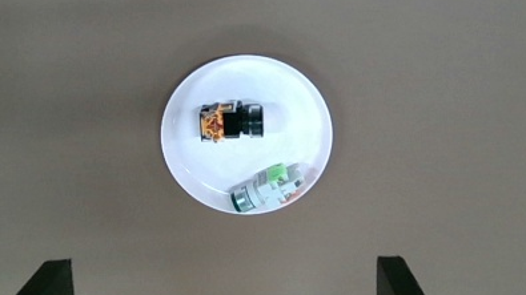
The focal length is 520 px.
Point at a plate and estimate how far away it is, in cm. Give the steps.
Position in the image: (209, 170)
Opposite edges: (161, 134), (332, 134)
Size in the image = 332 − 161 = 171 px
True size ≈ 18.5 cm
Depth = focal length × true size ÷ size in the image = 520 × 18.5 ÷ 171 = 56.3 cm
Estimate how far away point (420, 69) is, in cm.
55.7
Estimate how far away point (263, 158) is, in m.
0.579
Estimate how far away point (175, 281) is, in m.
0.626
